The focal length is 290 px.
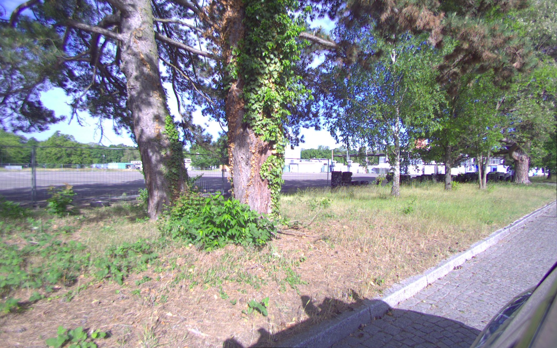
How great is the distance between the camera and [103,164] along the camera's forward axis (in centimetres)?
1078

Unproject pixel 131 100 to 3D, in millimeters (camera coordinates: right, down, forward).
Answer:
(-2930, -1380, 5894)

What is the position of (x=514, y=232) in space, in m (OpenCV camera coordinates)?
(6.15, 1.53, 7.39)

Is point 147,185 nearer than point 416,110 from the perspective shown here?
Yes

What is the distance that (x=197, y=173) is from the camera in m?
10.9

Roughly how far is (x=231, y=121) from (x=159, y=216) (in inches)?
96.5

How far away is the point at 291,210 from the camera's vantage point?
7260 mm

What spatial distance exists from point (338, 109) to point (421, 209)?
7074 mm

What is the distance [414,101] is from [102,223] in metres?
12.0

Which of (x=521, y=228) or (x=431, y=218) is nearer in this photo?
(x=431, y=218)

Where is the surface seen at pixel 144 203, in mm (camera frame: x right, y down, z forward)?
(-2640, 648, 5859)

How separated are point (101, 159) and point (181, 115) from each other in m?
3.38

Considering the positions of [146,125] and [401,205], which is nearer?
[146,125]

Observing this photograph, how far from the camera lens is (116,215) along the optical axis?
7.14 m

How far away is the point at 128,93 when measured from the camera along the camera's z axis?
596cm

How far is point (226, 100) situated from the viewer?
502 cm

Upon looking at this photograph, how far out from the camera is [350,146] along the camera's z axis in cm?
1396

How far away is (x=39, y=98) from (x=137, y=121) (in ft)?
22.0

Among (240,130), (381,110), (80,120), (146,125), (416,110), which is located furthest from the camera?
(381,110)

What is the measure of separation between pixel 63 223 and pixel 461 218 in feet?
29.5

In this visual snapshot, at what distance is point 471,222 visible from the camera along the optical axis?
22.9 feet

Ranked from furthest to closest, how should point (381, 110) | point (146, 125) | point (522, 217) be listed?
point (381, 110)
point (522, 217)
point (146, 125)

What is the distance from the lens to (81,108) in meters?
11.2
